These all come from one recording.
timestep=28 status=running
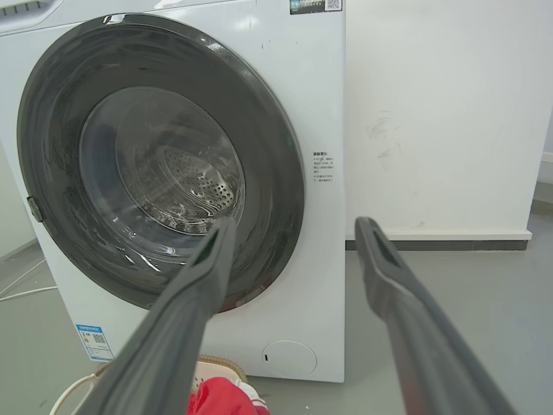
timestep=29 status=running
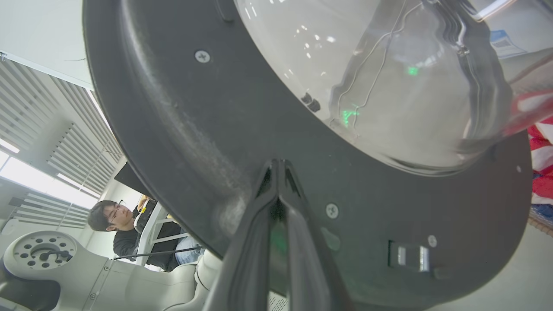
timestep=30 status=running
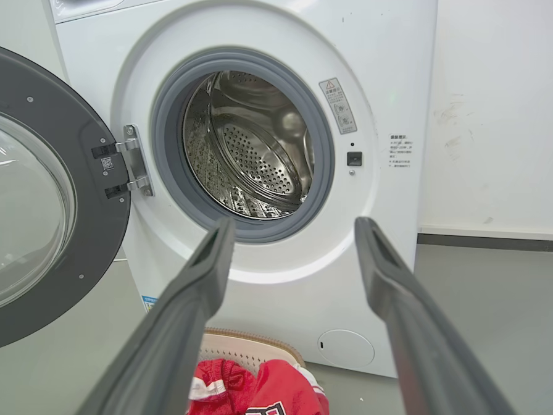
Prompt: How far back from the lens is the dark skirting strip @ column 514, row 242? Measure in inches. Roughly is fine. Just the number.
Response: 39

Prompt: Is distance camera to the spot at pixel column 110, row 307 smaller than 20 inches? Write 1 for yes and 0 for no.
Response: 0

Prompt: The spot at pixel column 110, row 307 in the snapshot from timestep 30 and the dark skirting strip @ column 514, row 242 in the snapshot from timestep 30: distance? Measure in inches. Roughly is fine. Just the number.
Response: 53

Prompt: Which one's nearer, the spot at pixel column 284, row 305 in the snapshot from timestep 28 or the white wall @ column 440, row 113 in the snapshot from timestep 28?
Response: spot at pixel column 284, row 305 in the snapshot from timestep 28

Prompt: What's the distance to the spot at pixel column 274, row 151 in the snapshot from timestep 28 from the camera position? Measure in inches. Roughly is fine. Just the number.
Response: 16

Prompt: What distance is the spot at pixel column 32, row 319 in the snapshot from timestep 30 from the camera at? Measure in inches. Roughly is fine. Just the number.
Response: 20

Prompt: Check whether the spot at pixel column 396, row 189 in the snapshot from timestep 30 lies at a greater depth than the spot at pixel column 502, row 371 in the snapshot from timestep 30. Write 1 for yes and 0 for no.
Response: 0

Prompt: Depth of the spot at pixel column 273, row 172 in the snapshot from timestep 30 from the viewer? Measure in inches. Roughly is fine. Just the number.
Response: 37

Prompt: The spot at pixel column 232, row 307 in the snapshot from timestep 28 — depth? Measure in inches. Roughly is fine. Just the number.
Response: 21

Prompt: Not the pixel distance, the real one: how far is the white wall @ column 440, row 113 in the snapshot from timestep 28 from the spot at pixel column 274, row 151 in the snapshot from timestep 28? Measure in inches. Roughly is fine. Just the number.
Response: 31

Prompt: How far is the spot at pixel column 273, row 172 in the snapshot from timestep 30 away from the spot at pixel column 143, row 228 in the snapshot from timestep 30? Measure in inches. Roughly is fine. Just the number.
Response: 16

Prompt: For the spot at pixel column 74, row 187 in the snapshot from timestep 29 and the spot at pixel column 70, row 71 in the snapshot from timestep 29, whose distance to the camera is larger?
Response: spot at pixel column 74, row 187 in the snapshot from timestep 29

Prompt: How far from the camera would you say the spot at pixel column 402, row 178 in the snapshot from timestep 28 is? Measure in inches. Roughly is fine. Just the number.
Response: 41

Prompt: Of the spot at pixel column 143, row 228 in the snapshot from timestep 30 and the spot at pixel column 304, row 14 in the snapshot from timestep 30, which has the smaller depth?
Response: spot at pixel column 304, row 14 in the snapshot from timestep 30

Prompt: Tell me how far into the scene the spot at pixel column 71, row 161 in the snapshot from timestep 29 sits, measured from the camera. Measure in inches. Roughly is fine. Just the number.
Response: 127

